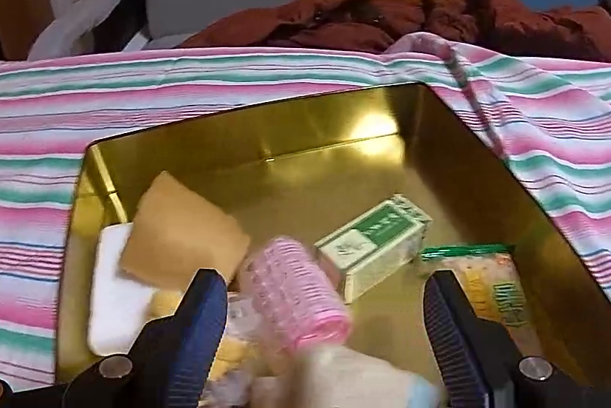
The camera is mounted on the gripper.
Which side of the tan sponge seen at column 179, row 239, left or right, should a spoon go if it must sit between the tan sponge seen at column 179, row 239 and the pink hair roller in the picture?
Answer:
right
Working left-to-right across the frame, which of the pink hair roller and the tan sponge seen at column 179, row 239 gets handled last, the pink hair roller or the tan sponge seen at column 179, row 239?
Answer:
the pink hair roller
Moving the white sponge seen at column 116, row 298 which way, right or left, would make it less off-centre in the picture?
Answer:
right
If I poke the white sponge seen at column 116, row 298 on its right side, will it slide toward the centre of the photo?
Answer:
no
